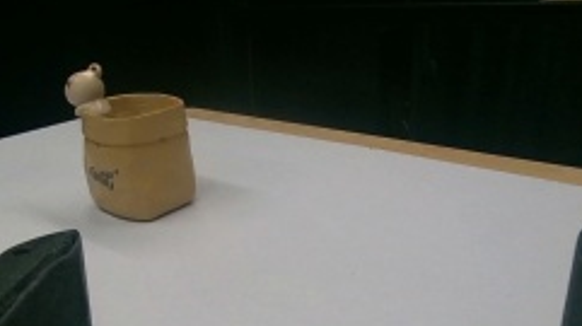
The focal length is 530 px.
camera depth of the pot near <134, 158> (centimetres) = 35.9
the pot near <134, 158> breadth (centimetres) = 7.7
